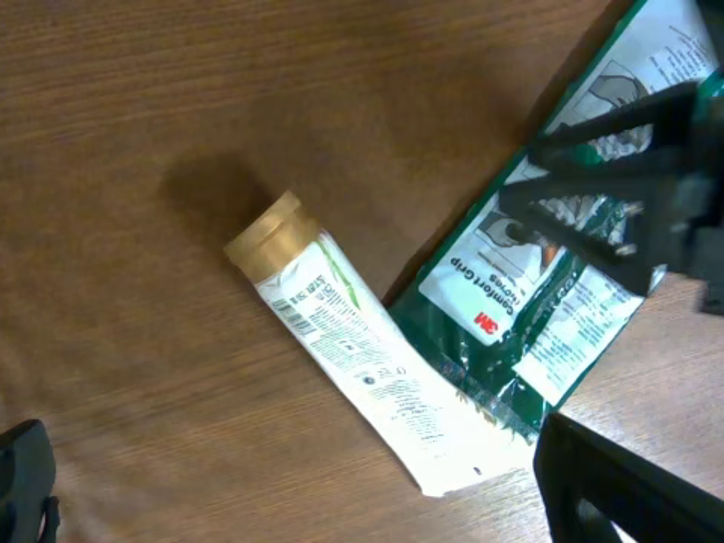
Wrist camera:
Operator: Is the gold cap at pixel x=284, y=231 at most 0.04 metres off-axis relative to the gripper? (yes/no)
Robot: yes
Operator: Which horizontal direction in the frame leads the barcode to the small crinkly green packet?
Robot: right
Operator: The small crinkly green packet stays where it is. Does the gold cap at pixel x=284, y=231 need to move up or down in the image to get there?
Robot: down
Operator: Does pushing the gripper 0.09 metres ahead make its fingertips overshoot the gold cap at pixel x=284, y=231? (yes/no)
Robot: no
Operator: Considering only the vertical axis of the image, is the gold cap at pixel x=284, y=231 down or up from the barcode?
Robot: up
